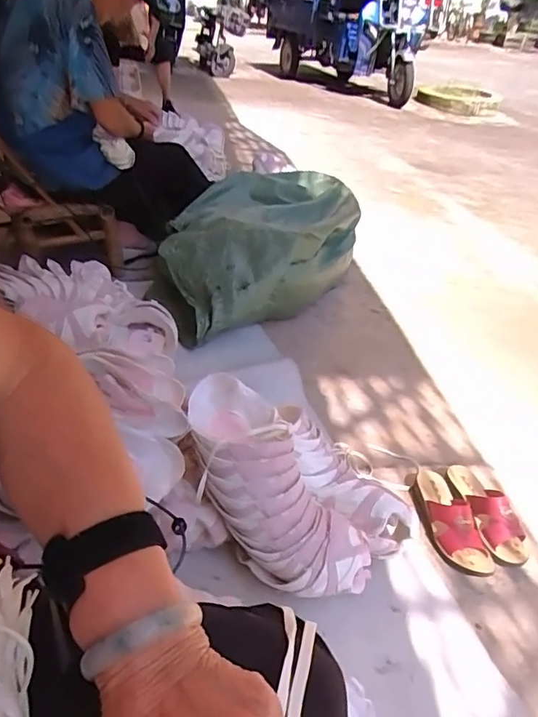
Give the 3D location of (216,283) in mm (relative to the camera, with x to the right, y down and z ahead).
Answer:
(-135, -189, 1283)

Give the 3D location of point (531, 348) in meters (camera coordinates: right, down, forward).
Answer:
(0.965, -0.034, 1.878)

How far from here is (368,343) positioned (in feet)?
4.86

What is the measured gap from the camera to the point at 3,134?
4.197ft

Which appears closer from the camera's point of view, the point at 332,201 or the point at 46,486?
the point at 46,486

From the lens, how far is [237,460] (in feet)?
2.45

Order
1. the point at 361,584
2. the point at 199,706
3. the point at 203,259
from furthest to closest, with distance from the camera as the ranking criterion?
the point at 203,259, the point at 361,584, the point at 199,706

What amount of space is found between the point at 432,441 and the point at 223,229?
0.75 meters

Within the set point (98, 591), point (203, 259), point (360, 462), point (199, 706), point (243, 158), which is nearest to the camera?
point (199, 706)

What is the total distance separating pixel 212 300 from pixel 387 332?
57.5cm

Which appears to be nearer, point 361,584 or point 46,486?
point 46,486

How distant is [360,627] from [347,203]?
116.8 centimetres

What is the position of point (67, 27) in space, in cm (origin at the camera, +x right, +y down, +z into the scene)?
(-44.5, -73.0, 112.7)

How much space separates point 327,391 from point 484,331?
3.143 feet

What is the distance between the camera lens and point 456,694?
73.2cm

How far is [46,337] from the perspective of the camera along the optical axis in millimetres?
322

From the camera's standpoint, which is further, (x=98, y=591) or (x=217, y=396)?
(x=217, y=396)

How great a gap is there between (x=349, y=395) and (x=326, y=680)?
95.9cm

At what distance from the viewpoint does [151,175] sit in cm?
158.1

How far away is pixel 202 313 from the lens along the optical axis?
4.247 ft

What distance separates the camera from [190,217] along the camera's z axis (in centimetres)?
141.3

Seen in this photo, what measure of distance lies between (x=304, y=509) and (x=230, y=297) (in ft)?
2.10

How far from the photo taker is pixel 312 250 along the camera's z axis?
126.5 cm
